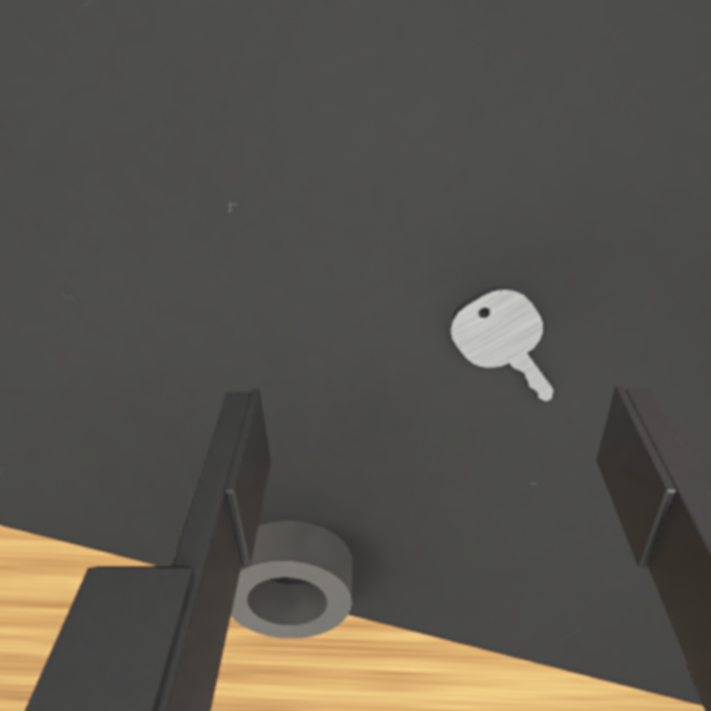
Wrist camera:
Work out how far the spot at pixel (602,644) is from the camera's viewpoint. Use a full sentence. From where the picture was taken, the spot at pixel (602,644) is about 30.1 cm away.
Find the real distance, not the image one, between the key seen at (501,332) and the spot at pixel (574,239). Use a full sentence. The direct distance between the key seen at (501,332) and the spot at pixel (574,239) works out to 3.6 cm.
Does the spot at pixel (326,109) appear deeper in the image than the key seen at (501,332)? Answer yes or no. No
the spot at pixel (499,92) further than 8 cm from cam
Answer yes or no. Yes
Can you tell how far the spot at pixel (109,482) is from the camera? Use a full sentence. Along the camera's viewing axis, the spot at pixel (109,482) is 24.0 cm out.
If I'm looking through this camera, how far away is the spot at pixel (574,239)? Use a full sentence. The distance from the camera to the spot at pixel (574,239) is 18.1 cm.
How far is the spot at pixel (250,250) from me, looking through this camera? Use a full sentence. In camera coordinates, the spot at pixel (250,250) has a depth of 18.4 cm.
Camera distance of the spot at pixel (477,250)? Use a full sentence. From the lens, the spot at pixel (477,250) is about 18.3 cm away.
